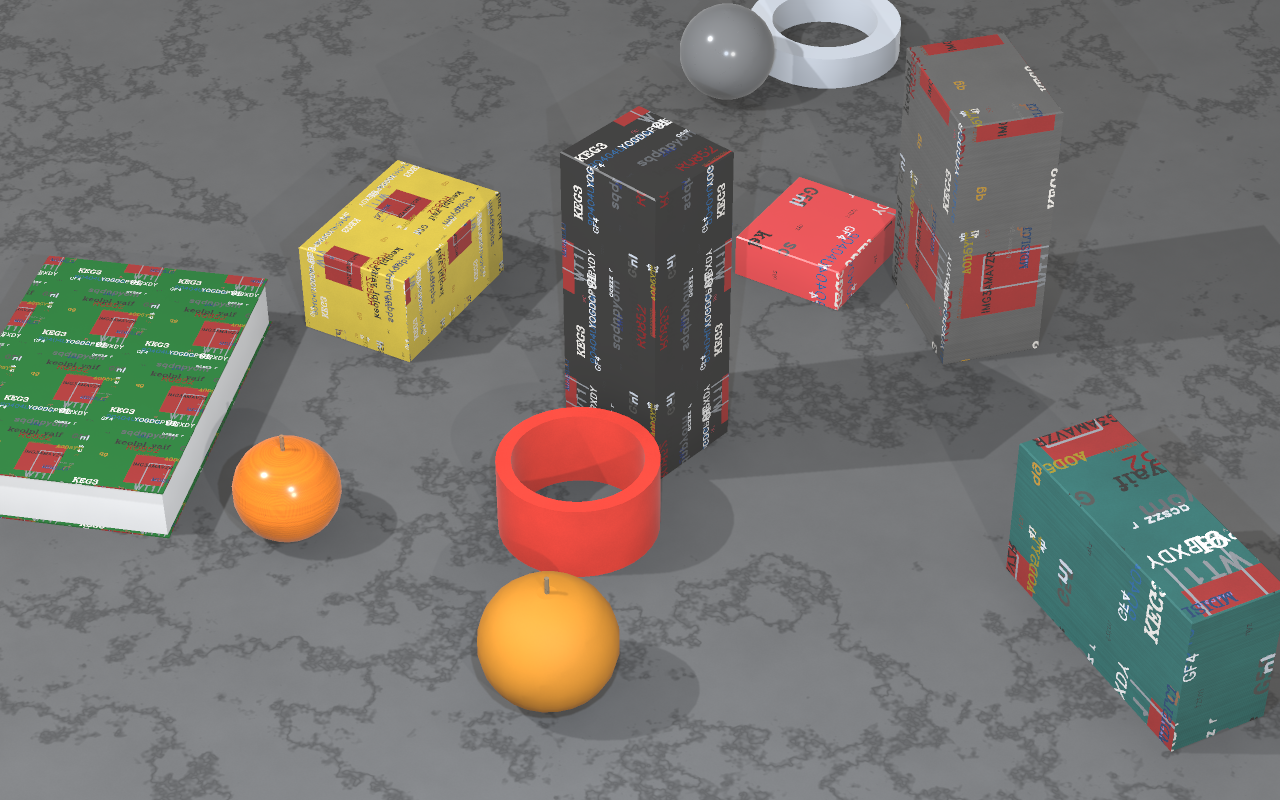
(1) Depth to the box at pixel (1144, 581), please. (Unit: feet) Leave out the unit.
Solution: 4.7
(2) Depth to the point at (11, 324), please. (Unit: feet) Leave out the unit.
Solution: 5.5
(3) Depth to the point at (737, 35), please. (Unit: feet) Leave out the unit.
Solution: 6.3
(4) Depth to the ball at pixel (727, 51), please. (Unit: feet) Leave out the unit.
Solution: 6.3
